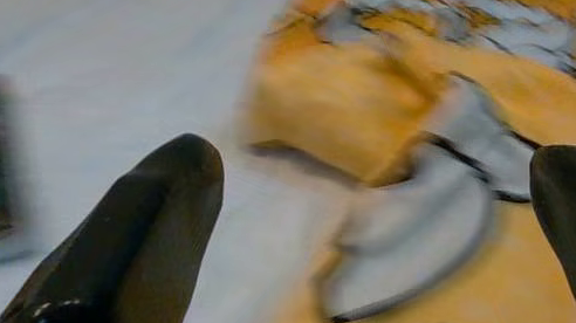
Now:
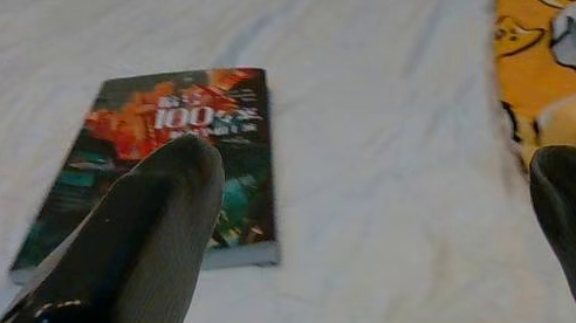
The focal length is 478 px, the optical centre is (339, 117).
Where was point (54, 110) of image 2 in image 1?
out of view
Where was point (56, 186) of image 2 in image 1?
out of view
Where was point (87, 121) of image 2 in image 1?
out of view
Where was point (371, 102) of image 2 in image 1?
[130, 85]
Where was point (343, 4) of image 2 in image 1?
[146, 0]
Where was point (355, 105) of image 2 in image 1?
[112, 89]
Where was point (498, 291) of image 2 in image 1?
hidden
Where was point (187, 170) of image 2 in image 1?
on the gripper
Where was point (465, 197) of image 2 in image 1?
hidden
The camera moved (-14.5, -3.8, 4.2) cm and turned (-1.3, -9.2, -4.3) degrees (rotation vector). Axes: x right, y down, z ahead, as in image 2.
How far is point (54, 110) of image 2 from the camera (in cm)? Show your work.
Same point in image 1: out of view, so can't triangulate
Depth by eye ≈ 39.6 cm
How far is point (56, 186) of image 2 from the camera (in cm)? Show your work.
Same point in image 1: out of view, so can't triangulate
Depth by eye ≈ 31.2 cm
